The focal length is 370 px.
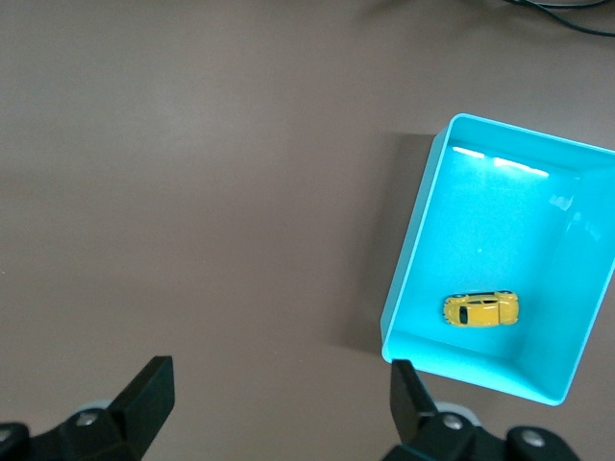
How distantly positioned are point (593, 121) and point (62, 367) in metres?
0.90

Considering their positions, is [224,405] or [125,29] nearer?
[125,29]

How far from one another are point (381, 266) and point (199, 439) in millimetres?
418

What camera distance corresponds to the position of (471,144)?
53.0cm

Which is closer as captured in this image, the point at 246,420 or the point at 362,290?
the point at 362,290

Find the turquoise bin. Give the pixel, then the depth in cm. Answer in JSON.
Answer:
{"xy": [412, 254], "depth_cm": 46.0}

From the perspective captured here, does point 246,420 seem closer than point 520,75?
No

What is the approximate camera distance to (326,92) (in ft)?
1.76

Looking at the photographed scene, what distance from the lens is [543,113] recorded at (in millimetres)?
524

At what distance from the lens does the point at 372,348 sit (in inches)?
22.84

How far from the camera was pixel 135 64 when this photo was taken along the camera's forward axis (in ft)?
1.79

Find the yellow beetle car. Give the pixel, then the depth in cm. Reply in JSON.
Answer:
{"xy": [479, 309], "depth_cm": 52.6}

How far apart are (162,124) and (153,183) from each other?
0.298ft

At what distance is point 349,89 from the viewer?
0.54m

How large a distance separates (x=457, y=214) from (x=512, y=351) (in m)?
0.23

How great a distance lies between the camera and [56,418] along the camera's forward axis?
625 millimetres

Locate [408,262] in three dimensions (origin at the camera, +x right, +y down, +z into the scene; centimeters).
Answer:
(12.4, 3.8, 46.5)

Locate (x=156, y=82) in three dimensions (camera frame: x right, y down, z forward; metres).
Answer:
(-0.228, -0.223, 0.549)

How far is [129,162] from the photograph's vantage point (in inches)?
22.27
